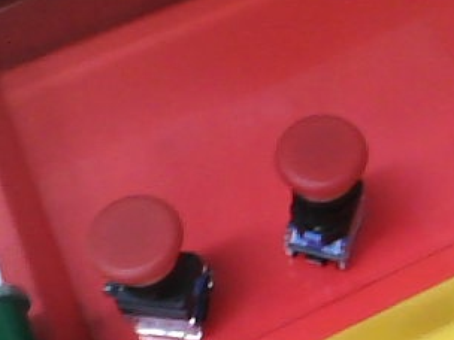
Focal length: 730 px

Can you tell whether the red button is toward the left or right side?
left
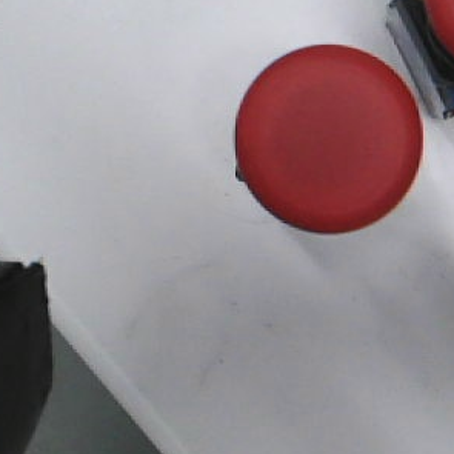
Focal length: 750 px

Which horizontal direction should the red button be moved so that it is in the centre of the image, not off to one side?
left
